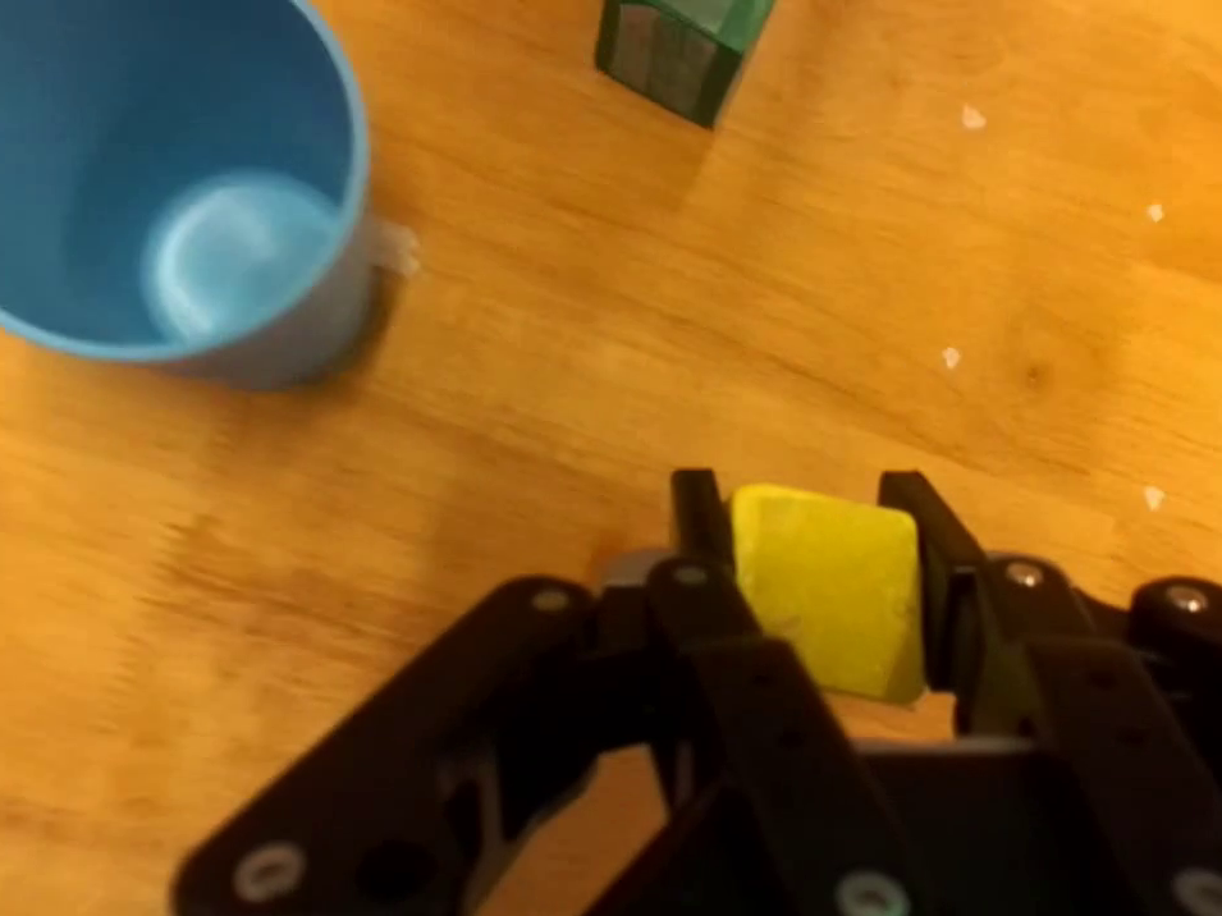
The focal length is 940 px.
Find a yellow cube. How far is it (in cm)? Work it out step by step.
Location: (832, 594)
Edges: (822, 494), (833, 690)
Size in the image = sqrt((833 - 822)^2 + (690 - 494)^2) = 196 px
Actual size ≈ 3.0 cm
Distance = focal length * actual size / size in the image = 940 * 3.0 / 196 = 14.4 cm
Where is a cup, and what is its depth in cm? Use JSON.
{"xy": [1, 142], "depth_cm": 18.4}
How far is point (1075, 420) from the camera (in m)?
0.277
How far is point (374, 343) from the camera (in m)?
0.254
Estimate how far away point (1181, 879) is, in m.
0.070
